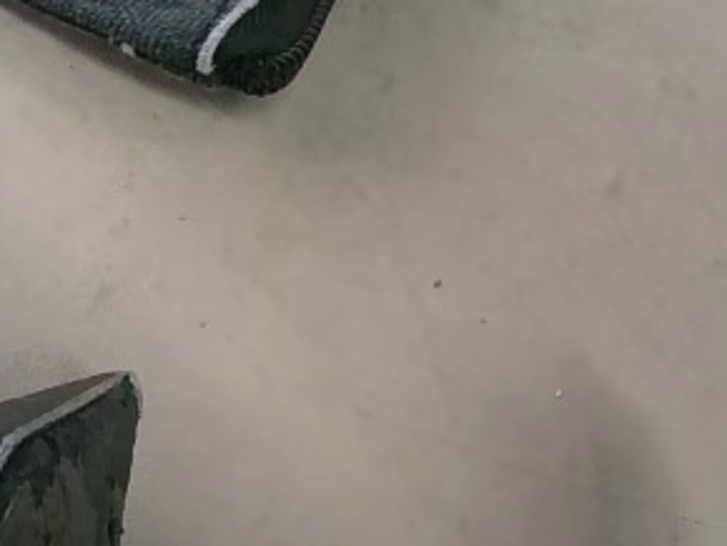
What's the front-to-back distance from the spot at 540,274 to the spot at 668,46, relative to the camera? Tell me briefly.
The spot at 668,46 is 31 mm farther back.
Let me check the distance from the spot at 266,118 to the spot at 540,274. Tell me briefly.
Close to 44 mm.
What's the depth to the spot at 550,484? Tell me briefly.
Close to 122 mm.
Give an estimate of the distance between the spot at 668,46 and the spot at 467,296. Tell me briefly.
About 67 mm, straight-line.
